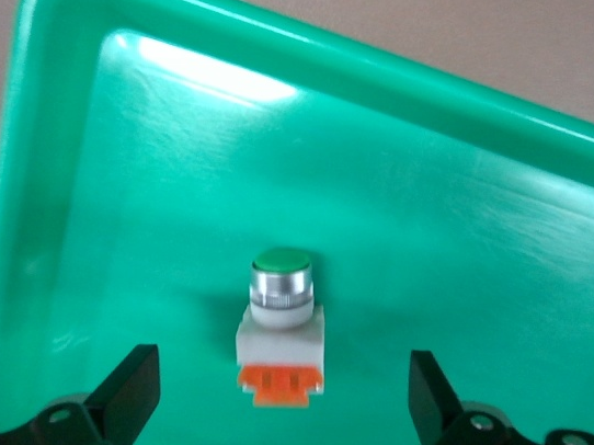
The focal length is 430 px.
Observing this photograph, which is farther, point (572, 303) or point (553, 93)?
point (572, 303)

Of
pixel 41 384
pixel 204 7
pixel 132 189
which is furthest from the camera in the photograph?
pixel 41 384

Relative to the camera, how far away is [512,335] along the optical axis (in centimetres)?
20.3

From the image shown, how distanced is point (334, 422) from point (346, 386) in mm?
23

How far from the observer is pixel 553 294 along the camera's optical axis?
0.196 m

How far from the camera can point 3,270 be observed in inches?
7.40

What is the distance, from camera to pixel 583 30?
16.6cm

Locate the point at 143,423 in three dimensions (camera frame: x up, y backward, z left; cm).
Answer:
(-6.5, -14.0, 5.0)

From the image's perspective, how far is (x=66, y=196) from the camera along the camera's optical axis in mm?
196

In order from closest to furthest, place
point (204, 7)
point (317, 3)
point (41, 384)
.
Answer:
1. point (204, 7)
2. point (317, 3)
3. point (41, 384)

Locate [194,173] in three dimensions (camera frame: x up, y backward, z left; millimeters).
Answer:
(22, -192, 46)

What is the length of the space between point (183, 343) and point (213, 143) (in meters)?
0.101

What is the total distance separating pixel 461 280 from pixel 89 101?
186mm

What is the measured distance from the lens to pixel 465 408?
125mm

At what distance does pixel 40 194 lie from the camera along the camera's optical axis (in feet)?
0.615

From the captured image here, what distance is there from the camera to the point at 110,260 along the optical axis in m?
0.205

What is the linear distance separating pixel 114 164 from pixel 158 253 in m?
0.045

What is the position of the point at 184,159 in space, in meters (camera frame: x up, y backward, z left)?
(0.028, -0.190, 0.050)

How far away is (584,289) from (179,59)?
0.211 metres

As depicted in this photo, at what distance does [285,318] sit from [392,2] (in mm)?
136

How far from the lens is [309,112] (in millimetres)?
181

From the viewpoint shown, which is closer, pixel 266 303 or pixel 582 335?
pixel 266 303

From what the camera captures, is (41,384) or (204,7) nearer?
(204,7)
